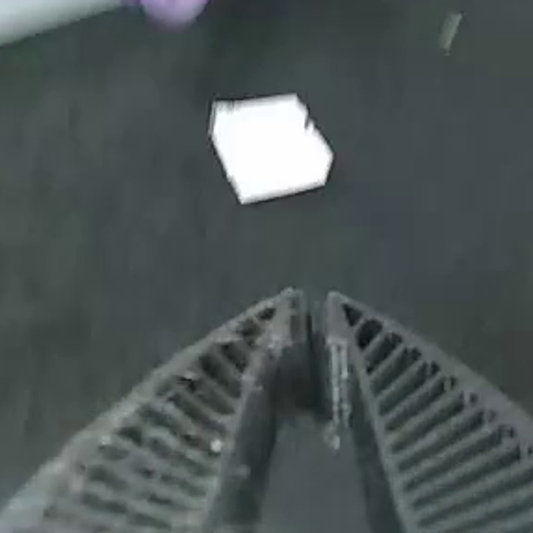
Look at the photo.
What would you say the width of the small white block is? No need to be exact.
3 centimetres
